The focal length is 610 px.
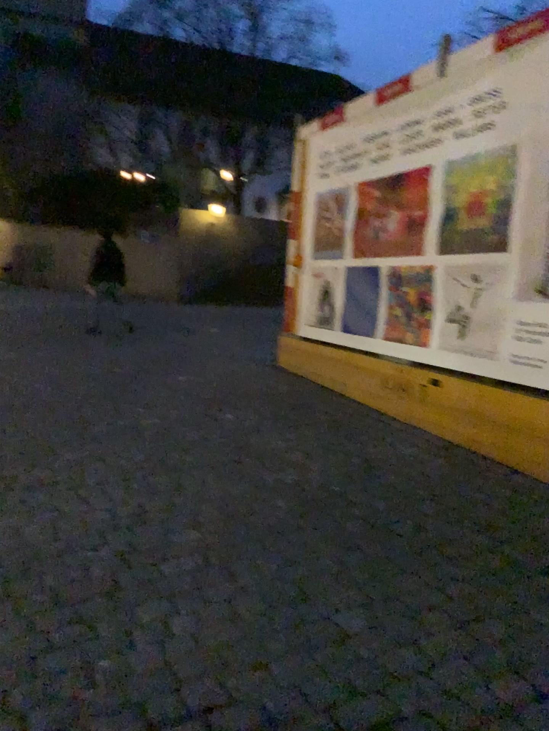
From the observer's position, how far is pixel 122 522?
9.43 feet

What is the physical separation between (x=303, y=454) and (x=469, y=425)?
1.10m

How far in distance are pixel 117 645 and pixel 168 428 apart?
2424mm

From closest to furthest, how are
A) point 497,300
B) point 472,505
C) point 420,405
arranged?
point 472,505
point 497,300
point 420,405

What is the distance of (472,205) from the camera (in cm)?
398

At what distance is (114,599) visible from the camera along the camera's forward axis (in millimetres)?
2260

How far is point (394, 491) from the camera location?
3264 mm

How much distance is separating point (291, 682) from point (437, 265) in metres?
3.15

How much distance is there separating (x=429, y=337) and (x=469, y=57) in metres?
1.88

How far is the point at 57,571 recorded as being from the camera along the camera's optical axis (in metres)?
2.45

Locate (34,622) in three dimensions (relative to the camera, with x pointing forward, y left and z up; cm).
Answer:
(213, 84, -93)

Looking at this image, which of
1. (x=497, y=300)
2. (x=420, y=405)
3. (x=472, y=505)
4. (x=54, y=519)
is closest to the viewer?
(x=54, y=519)

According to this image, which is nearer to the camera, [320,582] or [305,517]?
[320,582]

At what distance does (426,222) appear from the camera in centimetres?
440

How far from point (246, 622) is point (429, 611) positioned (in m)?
0.67

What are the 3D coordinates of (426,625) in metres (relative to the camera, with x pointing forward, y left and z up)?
(2.14, -0.54, -0.94)

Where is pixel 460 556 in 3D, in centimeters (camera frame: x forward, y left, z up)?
(260, -80, -86)

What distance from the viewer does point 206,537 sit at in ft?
9.02

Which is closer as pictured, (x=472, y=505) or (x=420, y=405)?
(x=472, y=505)

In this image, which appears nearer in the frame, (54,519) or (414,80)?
(54,519)

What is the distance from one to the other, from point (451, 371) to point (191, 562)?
2386 mm

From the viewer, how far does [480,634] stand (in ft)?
6.86

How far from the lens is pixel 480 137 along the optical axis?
391 cm
